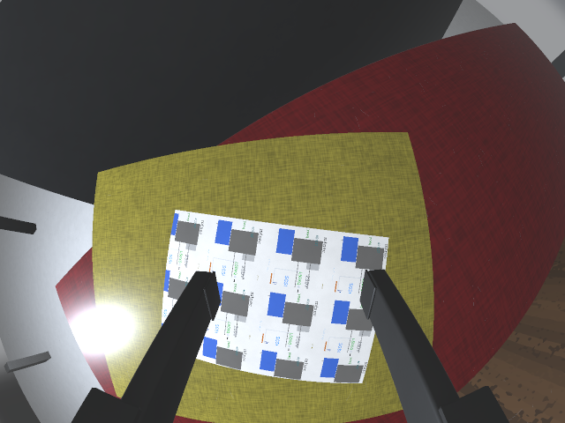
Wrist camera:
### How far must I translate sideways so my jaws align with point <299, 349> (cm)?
Right: 1.6 centimetres

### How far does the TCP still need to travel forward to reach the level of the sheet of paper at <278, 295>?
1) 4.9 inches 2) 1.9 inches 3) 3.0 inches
1

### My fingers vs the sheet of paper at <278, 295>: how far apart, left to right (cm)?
Left: 1.2 centimetres

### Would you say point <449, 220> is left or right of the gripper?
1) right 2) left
1

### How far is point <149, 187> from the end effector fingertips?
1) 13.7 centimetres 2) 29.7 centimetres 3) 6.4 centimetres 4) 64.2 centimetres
2

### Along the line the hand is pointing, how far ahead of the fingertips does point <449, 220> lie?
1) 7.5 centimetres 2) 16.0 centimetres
2

